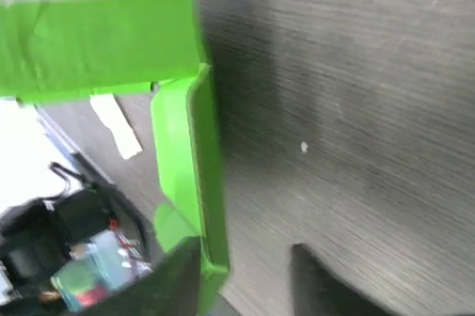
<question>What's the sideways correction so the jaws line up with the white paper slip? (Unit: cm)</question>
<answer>12.7 to the left</answer>
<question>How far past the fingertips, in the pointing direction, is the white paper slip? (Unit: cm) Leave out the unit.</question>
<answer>21.4</answer>
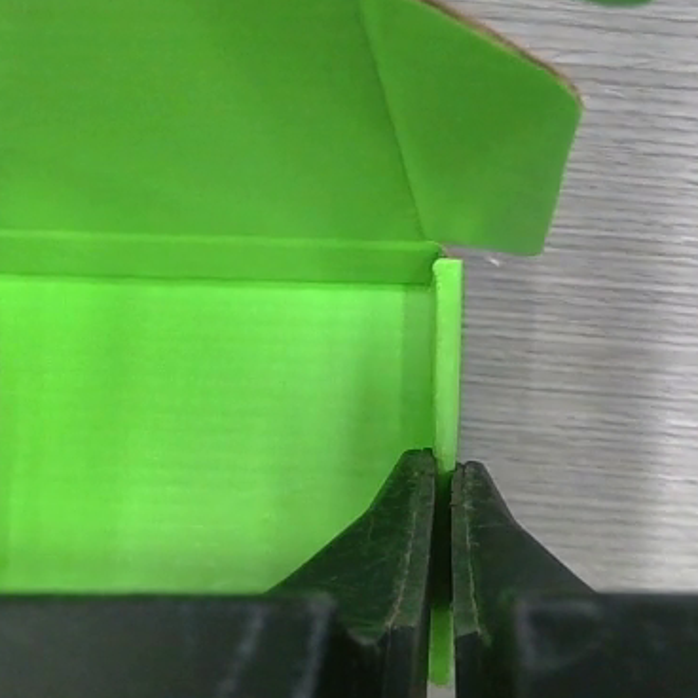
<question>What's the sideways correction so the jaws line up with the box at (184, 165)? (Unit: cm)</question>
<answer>3.9 to the left</answer>
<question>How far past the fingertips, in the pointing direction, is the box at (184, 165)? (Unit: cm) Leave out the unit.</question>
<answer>1.7</answer>
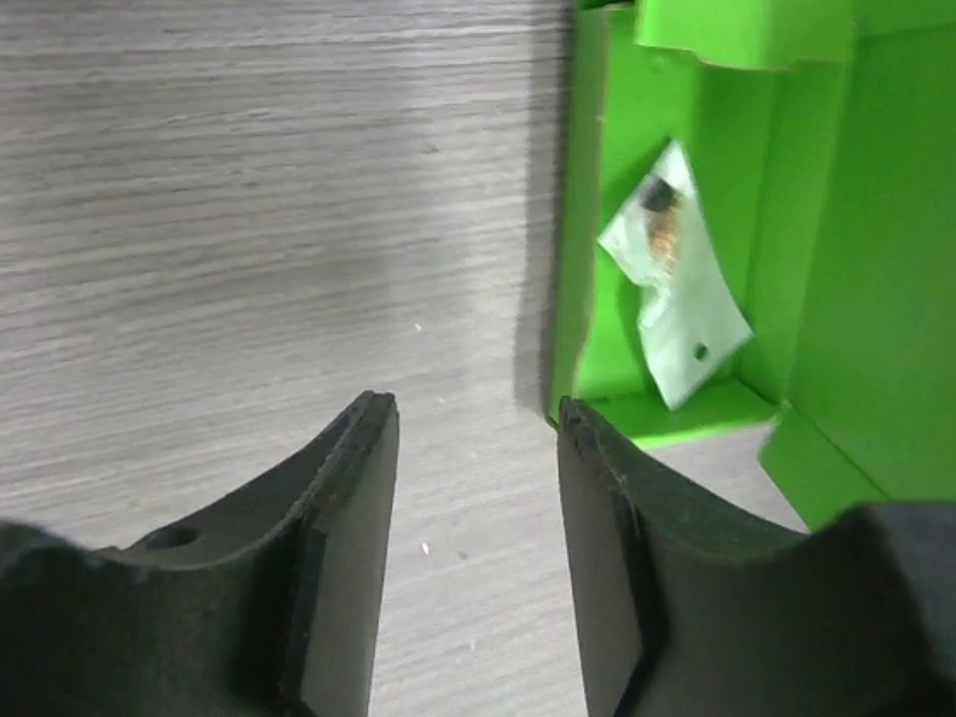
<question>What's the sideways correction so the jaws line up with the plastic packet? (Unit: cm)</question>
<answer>5.4 to the right</answer>
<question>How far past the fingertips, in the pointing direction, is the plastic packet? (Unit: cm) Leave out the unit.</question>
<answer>7.1</answer>
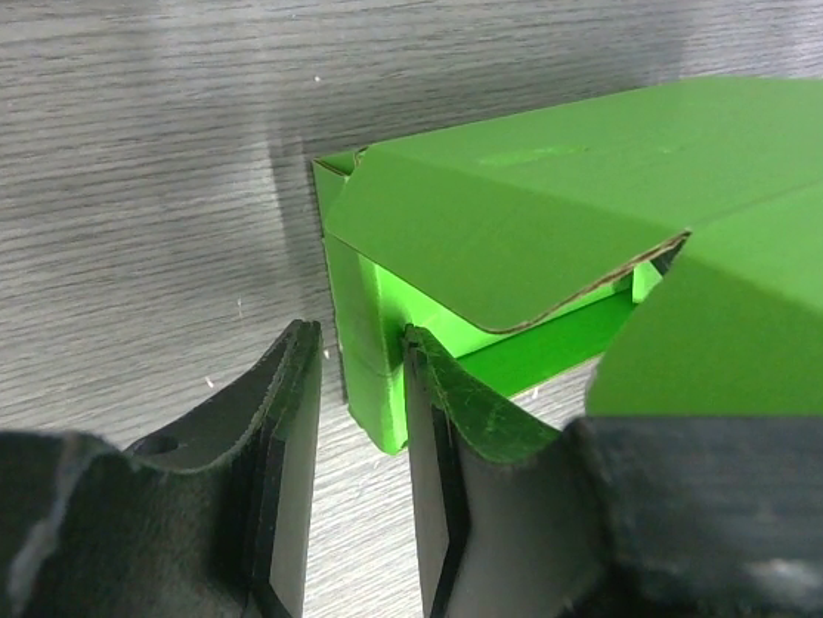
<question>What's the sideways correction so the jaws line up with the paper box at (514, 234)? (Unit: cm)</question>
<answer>2.7 to the right</answer>
